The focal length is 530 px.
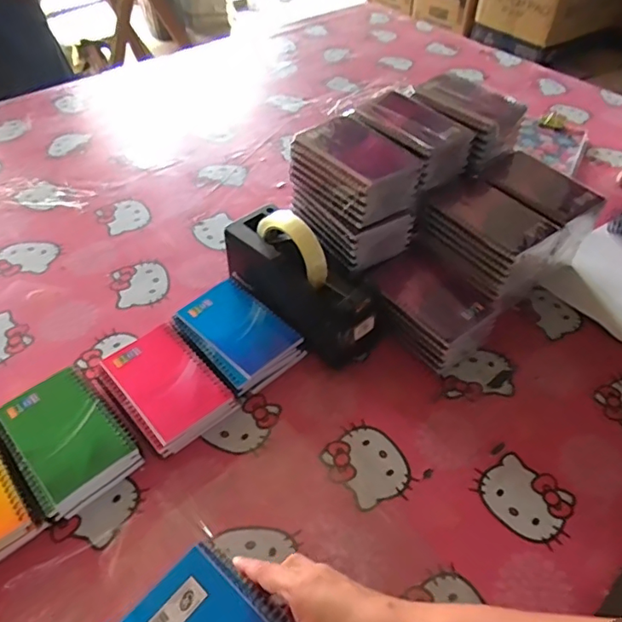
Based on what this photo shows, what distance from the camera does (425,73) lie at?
1.193 m

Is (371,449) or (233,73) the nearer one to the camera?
(371,449)

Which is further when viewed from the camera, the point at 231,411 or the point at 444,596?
the point at 231,411

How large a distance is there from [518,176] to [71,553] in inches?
26.01

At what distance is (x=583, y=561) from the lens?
0.463m

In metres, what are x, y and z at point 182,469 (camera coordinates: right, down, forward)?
(-0.125, 0.154, 0.515)

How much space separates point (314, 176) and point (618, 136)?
2.289 feet

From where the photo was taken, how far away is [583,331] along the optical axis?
64.1 centimetres

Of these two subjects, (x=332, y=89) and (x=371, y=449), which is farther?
(x=332, y=89)

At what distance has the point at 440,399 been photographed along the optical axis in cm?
57.5

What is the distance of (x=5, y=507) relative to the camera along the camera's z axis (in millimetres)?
458

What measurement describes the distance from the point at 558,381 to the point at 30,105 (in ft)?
3.389

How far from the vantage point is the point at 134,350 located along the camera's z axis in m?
0.570

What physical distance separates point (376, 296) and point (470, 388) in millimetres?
147

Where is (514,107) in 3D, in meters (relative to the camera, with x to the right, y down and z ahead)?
(0.258, -0.258, 0.669)

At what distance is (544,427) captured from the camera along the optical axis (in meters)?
0.554

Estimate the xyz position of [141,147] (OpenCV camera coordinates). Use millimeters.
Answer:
(-290, -279, 904)

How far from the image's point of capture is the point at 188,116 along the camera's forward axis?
3.198 ft

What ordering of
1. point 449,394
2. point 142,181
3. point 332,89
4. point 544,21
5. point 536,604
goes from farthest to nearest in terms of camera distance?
point 544,21 > point 332,89 > point 142,181 > point 449,394 > point 536,604

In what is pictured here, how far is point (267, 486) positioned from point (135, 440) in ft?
0.455

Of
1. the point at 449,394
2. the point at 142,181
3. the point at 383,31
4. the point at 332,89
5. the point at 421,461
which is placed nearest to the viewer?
the point at 421,461

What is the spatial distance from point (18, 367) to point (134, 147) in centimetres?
46.6

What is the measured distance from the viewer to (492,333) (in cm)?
62.6
